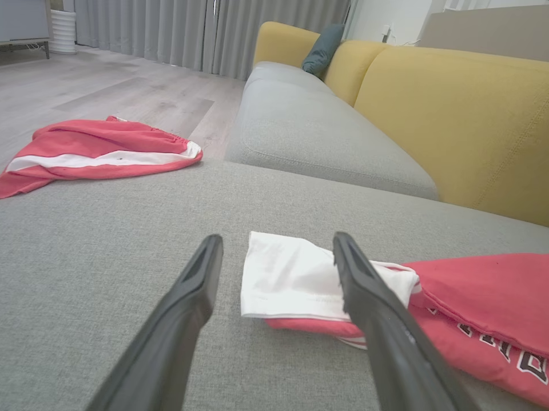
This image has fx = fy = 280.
1. Which one is closer to the lens, the surface at 215,86 or the surface at 439,211, in this image?
The surface at 439,211.
2. What's the camera depth reading for the surface at 91,388?
~0.158 m.
3. does the surface at 51,42 sit further than 1 m away from the lens
Yes.
4. Which is closer: the surface at 118,266, the surface at 364,78?
The surface at 118,266.
5. Find the real distance, not the image one, between the surface at 439,211 and the surface at 118,266.
~0.471 m.
